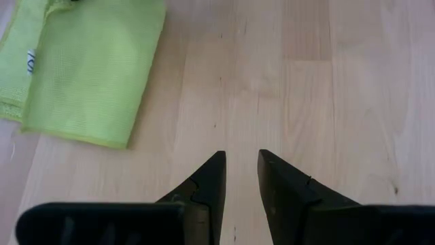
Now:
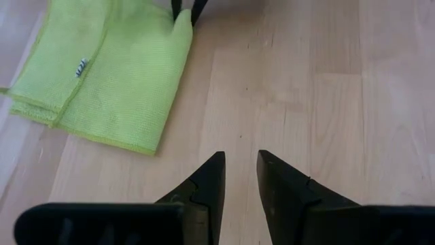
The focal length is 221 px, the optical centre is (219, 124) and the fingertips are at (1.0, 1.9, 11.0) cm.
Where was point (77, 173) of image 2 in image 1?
[51, 170]
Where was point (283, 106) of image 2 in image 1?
[256, 94]
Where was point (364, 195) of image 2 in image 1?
[334, 179]
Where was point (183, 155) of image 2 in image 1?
[157, 147]
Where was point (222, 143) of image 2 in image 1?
[197, 134]
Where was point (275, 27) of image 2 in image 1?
[248, 16]
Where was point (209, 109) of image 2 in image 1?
[183, 100]
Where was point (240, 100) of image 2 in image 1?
[214, 90]
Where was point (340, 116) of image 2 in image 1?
[312, 102]
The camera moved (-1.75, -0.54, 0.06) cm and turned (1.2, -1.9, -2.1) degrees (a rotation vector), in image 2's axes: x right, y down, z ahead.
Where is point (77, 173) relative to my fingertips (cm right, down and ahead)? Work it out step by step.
In image 1: (51, 170)
Lens distortion: small
Corrected for the turn = (51, 170) rotated by (-1.2, 1.9, 2.1) degrees = (60, 168)
Disparity in x = 60 - 77 = -17 px
Pixels from centre = 60 - 219 = -159 px
Depth = (focal length * move right - pixels from centre * move ahead) / disparity = (221 * (-1.75) - (-159) * 0.06) / (-17) = (-386.75 - (-9.54)) / (-17) = -377.21 / (-17) = 22.2 cm
Right of the camera = (x - centre x) * depth / focal length = (77 - 219) * 22.2 / 221 = -14.3 cm
Down from the camera = (y - centre y) * depth / focal length = (173 - 124) * 22.2 / 221 = 4.9 cm
Offset = (right, down, depth) - fingertips = (-14.3, 4.9, 22.2) - (1.0, 1.9, 11.0) = (-15.3, 3.0, 11.2) cm
Would the fingertips close on that exact spot? no
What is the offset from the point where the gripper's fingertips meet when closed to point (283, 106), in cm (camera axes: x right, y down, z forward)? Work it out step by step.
In image 1: (256, 94)
Lens distortion: small
Corrected for the turn = (256, 94) rotated by (-1.2, 1.9, 2.1) degrees = (264, 100)
Disparity in x = 264 - 283 = -19 px
Pixels from centre = 264 - 219 = 45 px
Depth = (focal length * move right - pixels from centre * move ahead) / disparity = (221 * (-1.75) - 45 * 0.06) / (-19) = (-386.75 - 2.7) / (-19) = -389.45 / (-19) = 20.5 cm
Right of the camera = (x - centre x) * depth / focal length = (283 - 219) * 20.5 / 221 = 5.9 cm
Down from the camera = (y - centre y) * depth / focal length = (106 - 124) * 20.5 / 221 = -1.7 cm
Offset = (right, down, depth) - fingertips = (5.9, -1.7, 20.5) - (1.0, 1.9, 11.0) = (4.9, -3.6, 9.5) cm
Would the fingertips close on that exact spot? no
